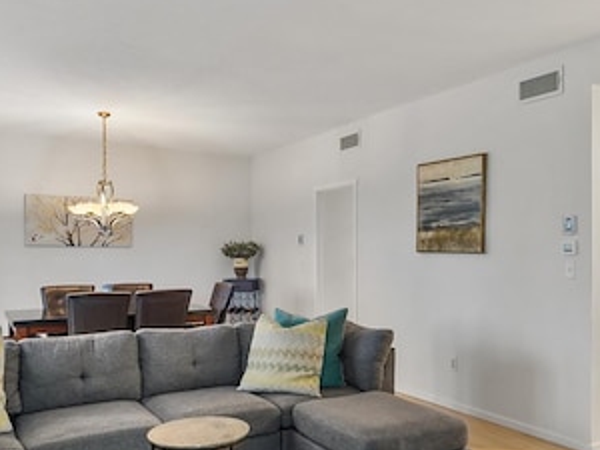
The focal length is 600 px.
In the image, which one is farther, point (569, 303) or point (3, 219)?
point (3, 219)

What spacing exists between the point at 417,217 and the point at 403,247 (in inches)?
12.8

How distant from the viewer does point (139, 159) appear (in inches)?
288

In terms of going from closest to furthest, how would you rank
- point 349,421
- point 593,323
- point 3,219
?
1. point 349,421
2. point 593,323
3. point 3,219

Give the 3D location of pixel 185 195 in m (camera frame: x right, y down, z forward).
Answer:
(-1.40, -0.35, 7.56)

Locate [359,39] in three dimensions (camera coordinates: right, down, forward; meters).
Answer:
(0.37, -1.13, 3.71)

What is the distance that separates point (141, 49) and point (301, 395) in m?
2.38

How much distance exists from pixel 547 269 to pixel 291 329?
177 centimetres

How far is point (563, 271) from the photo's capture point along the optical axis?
3.78 m

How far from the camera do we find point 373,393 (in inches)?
133

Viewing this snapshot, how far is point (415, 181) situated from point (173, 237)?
138 inches

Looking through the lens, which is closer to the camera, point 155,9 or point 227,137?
point 155,9

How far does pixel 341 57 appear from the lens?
4.05 metres

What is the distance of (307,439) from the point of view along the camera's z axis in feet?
10.1

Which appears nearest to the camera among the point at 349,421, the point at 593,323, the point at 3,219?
the point at 349,421

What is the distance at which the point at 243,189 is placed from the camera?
797 centimetres

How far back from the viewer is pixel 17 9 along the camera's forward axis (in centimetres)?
332

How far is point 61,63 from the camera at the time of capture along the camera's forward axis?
13.9 feet

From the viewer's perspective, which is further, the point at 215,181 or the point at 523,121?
the point at 215,181

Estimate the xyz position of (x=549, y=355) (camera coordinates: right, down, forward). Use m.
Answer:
(1.67, 0.87, 3.84)

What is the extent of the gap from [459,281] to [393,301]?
86 centimetres

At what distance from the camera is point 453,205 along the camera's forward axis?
4.63 metres

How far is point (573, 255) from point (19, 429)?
3307 mm
